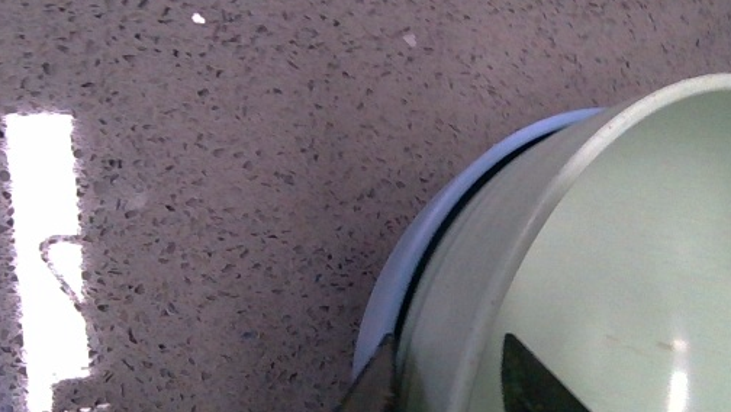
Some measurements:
### How far to the left or right of where the gripper is pointing is the blue bowl seen at (418, 257)?
Something like 0.2 centimetres to the left.

### How far to the left or right of where the gripper is pointing is the green bowl seen at (679, 301)?
Something like 7.7 centimetres to the right.

### Measured only along the gripper's pointing direction, how far away from the fingertips is the green bowl seen at (679, 301)?
About 5.8 centimetres, forward only.

### How far ahead of your fingertips is the blue bowl seen at (418, 257), counting only the way the gripper faces?
1.7 centimetres more.

